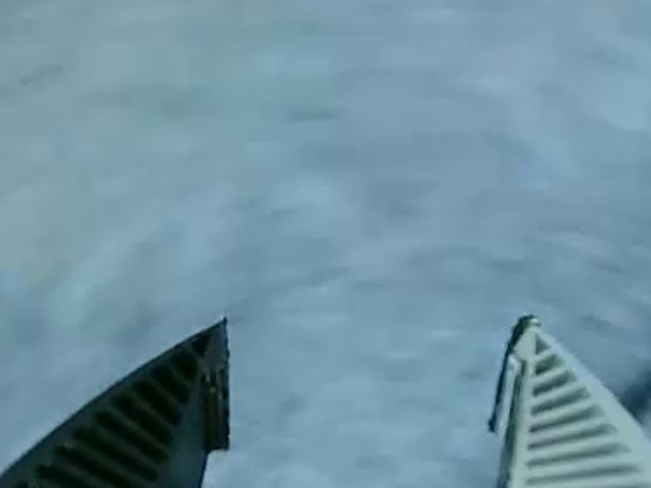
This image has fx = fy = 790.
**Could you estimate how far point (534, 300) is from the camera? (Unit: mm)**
189 millimeters.

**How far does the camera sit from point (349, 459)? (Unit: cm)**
Roughly 20.6 centimeters.

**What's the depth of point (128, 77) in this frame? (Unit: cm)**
It's 17.2 centimeters away.

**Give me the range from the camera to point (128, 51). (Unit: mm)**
About 170 millimeters.

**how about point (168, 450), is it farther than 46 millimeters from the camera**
Yes

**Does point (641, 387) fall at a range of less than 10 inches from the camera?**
Yes

